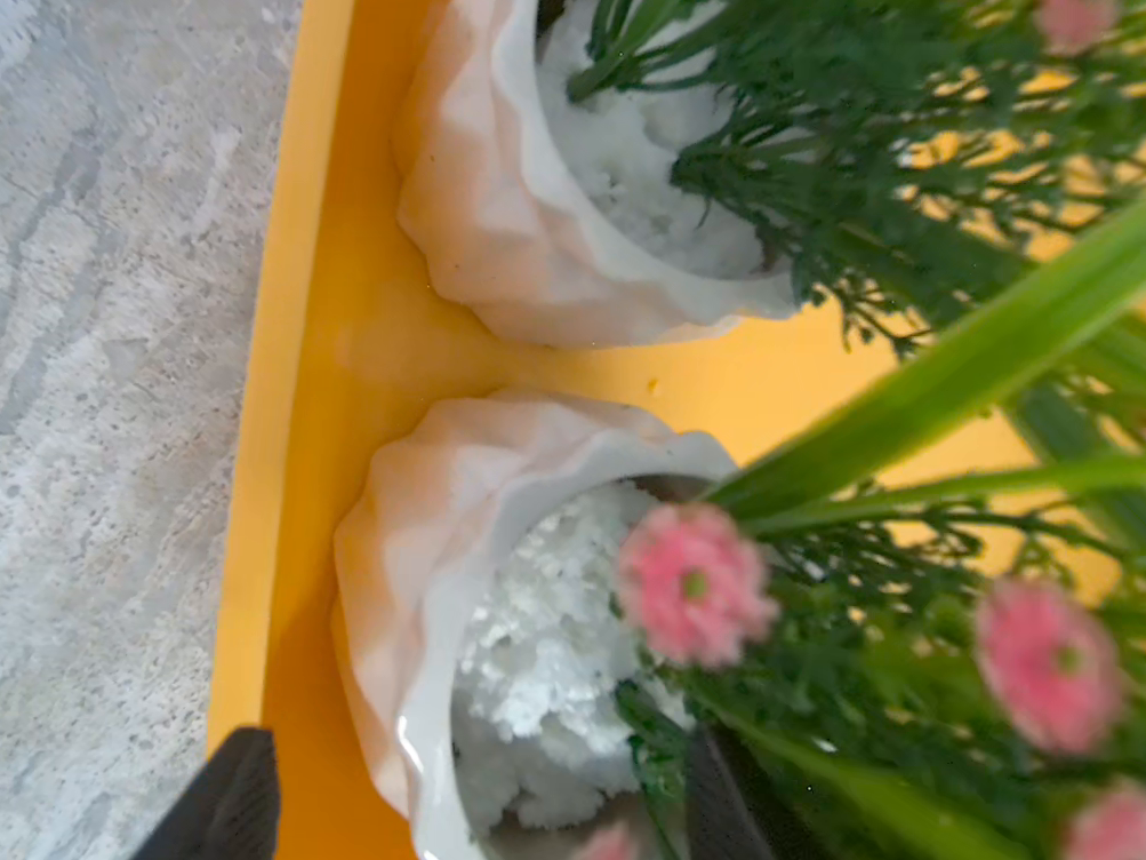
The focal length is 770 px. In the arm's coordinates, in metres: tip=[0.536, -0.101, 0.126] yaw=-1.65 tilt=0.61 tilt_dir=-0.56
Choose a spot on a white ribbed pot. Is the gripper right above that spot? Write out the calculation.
White ribbed pot: pixel (527, 254)
Going straight down, the gripper lands at: (436, 681)
Gap right in the image ≈ 0.021 m
Gap up in the image ≈ 0.065 m
Image right, in the arm's axes = (cos(yaw), sin(yaw)) = (cos(-1.65), sin(-1.65)) = (-0.079, -0.997)
Image up, in the arm's axes = (-sin(yaw), cos(yaw)) = (0.997, -0.079)
Move = gap right · image right + gap up · image up = 0.021 · (-0.079, -0.997) + 0.065 · (0.997, -0.079) = (0.063, -0.026) m
Goal = tip + move = (0.536, -0.101) + (0.063, -0.026) = (0.599, -0.127) m
Length of the move = √(0.063² + (-0.026)²) = 0.068 m
Lined up (within 0.02 m)? 0.068 ≥ 0.02, so no
